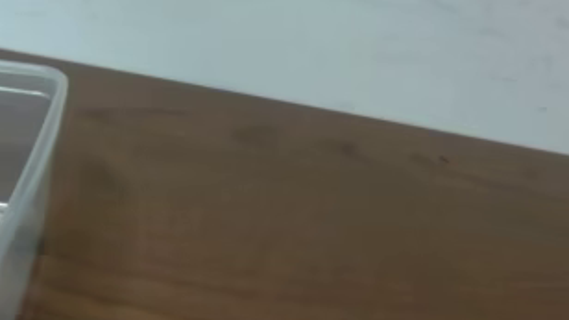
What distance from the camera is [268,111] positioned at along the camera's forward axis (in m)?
0.596

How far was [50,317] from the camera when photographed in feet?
1.014

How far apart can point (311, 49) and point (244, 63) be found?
0.065 metres

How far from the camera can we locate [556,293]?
43.5 cm

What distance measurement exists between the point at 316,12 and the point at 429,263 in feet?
0.837

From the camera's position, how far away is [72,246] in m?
0.362

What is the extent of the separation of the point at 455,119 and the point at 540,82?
0.083 meters

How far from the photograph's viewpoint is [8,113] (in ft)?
1.119

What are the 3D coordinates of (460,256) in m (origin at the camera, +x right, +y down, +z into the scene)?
(0.126, 0.070, 0.451)

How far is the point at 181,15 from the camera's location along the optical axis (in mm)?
561

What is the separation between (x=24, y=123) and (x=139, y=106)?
8.23 inches

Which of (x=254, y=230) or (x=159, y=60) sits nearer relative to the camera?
(x=254, y=230)

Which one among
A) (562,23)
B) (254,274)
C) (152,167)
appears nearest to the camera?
(254,274)

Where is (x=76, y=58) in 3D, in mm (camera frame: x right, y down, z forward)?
(-208, -102, 582)

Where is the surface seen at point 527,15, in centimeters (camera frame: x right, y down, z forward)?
(21.8, -13.0, 57.1)

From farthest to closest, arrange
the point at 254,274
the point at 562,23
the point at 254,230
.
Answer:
the point at 562,23 > the point at 254,230 > the point at 254,274

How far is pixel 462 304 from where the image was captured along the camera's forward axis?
40.1 cm

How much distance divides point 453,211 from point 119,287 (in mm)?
286

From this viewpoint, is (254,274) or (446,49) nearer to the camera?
(254,274)

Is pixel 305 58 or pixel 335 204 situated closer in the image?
pixel 335 204

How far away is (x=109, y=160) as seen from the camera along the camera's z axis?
0.459m

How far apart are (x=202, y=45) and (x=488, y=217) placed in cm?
29.9

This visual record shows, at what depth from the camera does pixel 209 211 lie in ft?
1.407
